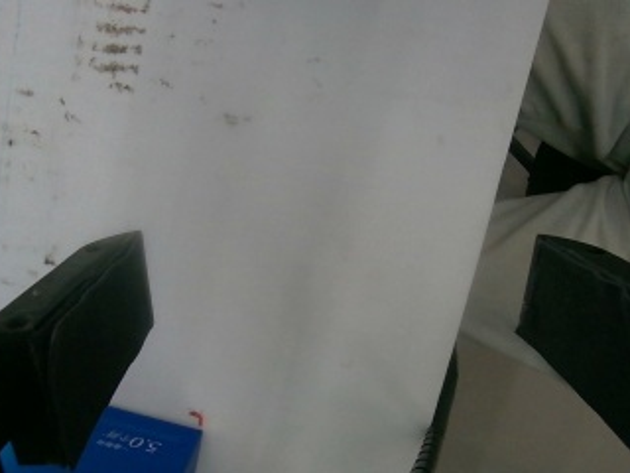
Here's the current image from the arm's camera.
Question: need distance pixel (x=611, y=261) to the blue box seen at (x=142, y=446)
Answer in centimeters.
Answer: approx. 26.1 centimetres

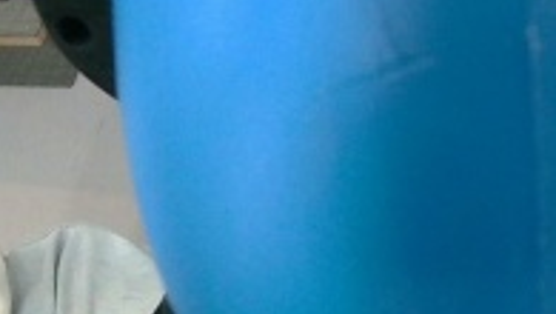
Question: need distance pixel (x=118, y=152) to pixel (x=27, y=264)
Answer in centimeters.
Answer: approx. 80.0 centimetres

